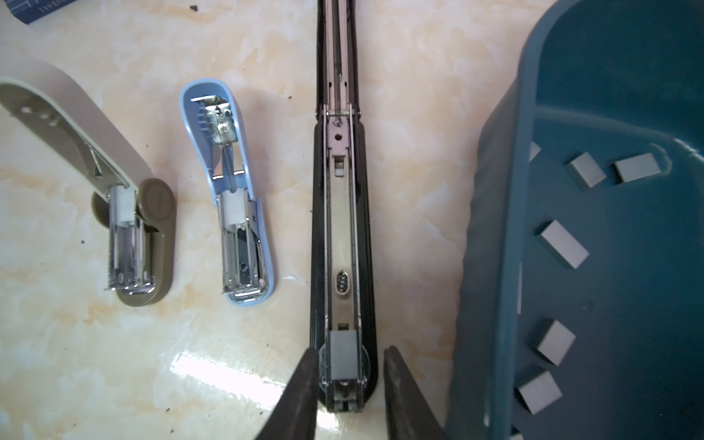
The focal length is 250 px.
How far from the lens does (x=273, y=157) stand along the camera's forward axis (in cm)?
16.0

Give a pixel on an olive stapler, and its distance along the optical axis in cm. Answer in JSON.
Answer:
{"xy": [133, 213], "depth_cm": 13.4}

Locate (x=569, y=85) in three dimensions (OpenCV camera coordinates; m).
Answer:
(0.125, -0.072, 0.141)

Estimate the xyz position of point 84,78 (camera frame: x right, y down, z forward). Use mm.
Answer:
(-187, -94, 173)

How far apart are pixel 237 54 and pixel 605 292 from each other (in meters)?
0.27

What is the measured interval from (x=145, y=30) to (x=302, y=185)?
0.16 metres

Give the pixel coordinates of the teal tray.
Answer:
(495, 267)

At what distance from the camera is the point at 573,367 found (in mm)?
131

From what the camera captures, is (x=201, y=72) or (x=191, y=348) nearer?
(x=191, y=348)

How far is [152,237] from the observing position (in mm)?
141

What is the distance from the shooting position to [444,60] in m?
0.17

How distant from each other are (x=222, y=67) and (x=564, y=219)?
240 millimetres

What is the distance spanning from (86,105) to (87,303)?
4.26 inches

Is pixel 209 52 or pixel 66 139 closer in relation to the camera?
pixel 66 139

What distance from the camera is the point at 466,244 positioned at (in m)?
0.15

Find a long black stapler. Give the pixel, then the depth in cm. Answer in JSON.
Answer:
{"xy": [343, 228], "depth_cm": 12.1}

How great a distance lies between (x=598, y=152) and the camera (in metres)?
0.15

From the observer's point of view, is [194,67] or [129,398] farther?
[194,67]

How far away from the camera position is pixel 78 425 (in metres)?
0.13

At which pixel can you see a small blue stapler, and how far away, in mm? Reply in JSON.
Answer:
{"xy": [232, 198], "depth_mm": 139}

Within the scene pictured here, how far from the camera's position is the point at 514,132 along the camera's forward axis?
91 mm
